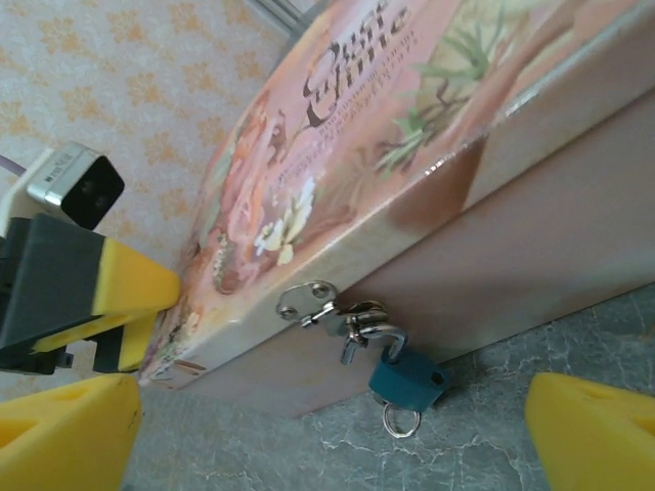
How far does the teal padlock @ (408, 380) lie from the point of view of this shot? 14.1 centimeters
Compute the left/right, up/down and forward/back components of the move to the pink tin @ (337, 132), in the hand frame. right 0.1 centimeters; up 4.7 centimeters; forward 6.5 centimeters
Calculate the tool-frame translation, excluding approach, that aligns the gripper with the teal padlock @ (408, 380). right 2.7 centimeters; down 3.3 centimeters
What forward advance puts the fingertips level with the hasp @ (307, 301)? 3.1 centimeters
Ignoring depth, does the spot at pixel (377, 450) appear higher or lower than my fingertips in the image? lower
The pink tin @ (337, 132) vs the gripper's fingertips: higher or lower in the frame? higher
